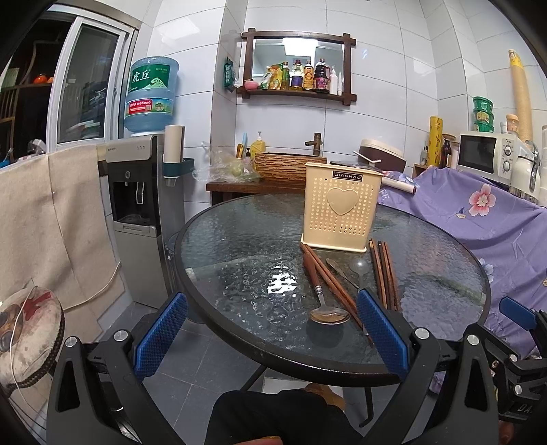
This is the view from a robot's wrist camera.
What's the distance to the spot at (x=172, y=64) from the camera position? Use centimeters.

67.2 cm

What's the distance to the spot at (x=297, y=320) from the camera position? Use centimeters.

22.4 cm

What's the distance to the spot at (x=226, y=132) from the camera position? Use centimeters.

113.8 cm

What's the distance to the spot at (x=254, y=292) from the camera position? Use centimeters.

26.9 cm

